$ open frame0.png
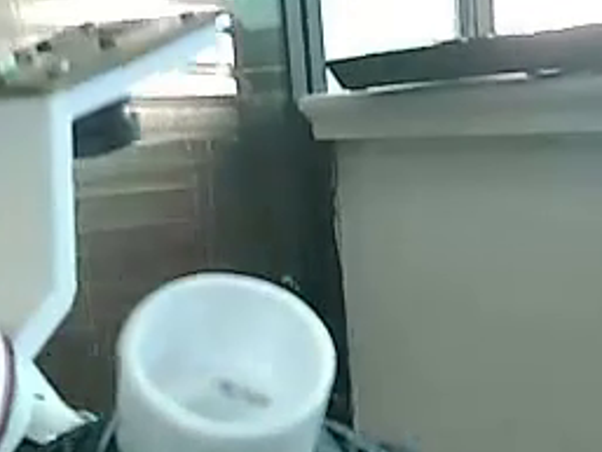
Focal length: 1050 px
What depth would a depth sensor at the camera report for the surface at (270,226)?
31.3 in.

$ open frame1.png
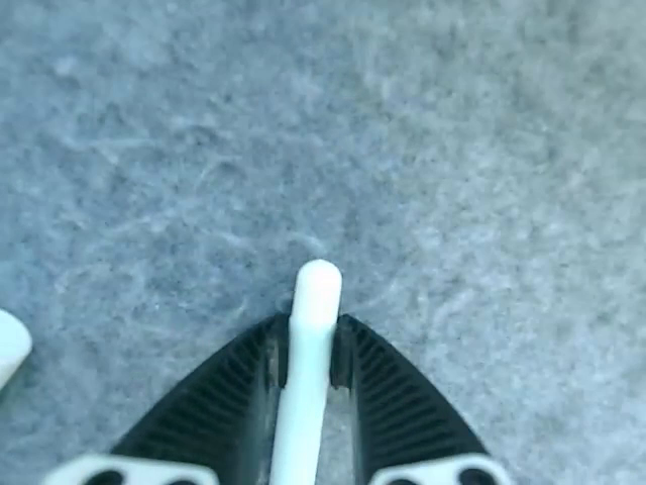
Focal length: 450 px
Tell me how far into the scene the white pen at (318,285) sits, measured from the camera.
4.6 in.

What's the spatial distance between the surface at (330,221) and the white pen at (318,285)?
0.7 in.

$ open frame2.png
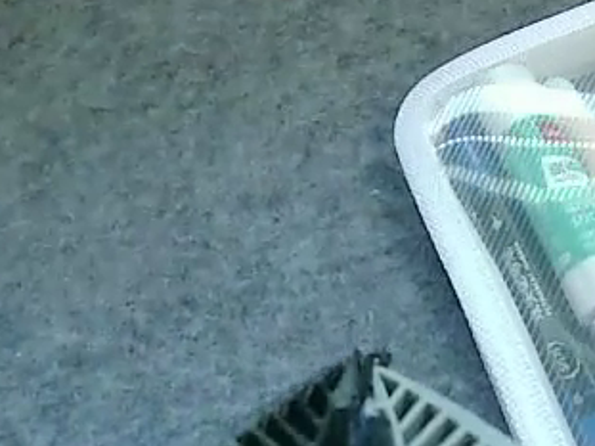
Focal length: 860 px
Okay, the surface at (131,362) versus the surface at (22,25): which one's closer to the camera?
The surface at (131,362).

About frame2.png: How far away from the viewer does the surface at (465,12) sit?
12.0 in.

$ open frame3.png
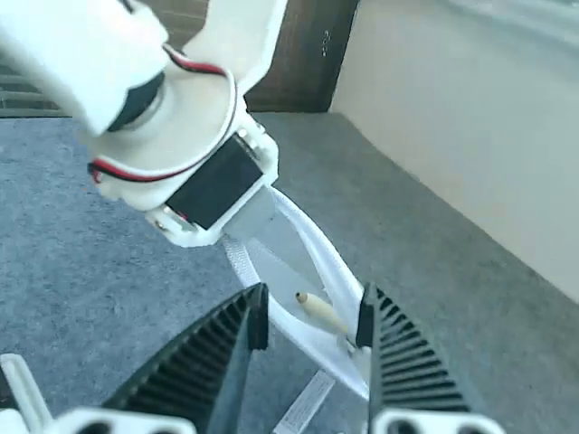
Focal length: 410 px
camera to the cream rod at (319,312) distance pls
7.4 in.

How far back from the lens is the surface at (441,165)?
23.3 in.

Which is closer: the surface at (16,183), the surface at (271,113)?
The surface at (16,183).

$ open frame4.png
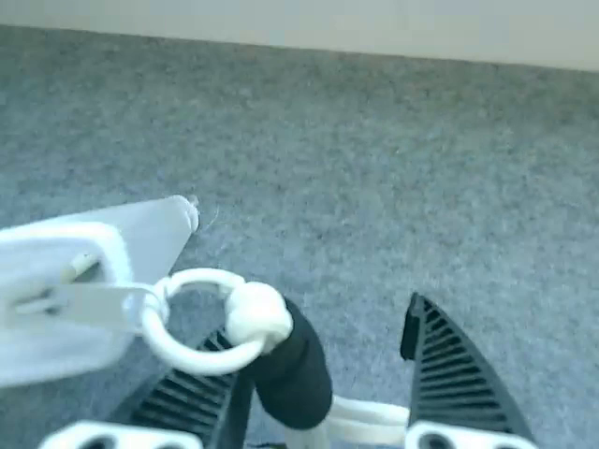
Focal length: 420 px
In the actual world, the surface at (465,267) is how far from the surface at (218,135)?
8.6 in.

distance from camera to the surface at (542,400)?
8.3 in.

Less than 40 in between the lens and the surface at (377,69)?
Yes.

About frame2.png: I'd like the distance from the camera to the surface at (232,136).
11.8 in.

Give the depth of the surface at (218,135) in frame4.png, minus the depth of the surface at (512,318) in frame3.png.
-2.8 in.

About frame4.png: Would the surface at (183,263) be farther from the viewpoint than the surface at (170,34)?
No.

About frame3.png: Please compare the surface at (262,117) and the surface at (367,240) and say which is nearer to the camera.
The surface at (367,240).

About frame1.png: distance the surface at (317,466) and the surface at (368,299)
1.9 in.

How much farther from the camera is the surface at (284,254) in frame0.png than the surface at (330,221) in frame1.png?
27.0 in.

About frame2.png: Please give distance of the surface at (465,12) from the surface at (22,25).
7.1 in.

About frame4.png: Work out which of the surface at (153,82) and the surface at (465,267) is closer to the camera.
The surface at (465,267).

